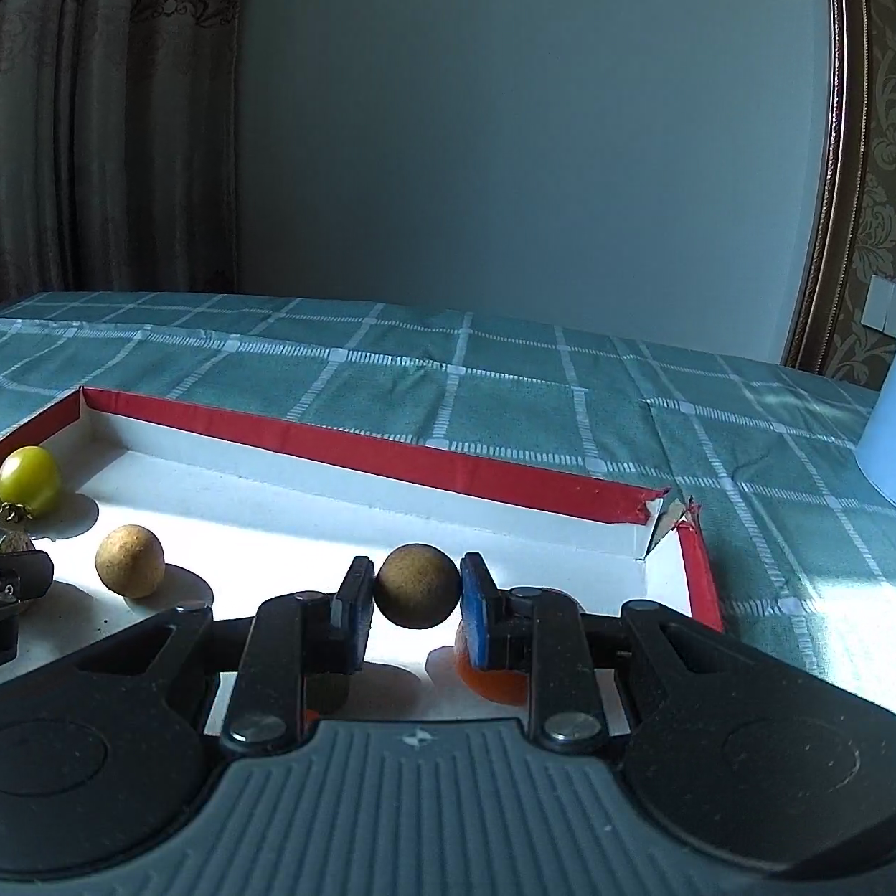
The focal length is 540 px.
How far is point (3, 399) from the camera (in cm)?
32.0
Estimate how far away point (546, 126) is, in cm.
85.9
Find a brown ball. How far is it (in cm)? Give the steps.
Location: (419, 586)
Edges: (417, 543), (417, 629)
Apparent size = 629 - 543 = 86 px
Physical size: about 2.3 cm
Depth = focal length * physical size / apparent size = 540 * 2.3 / 86 = 14.4 cm
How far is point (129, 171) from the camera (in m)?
0.93
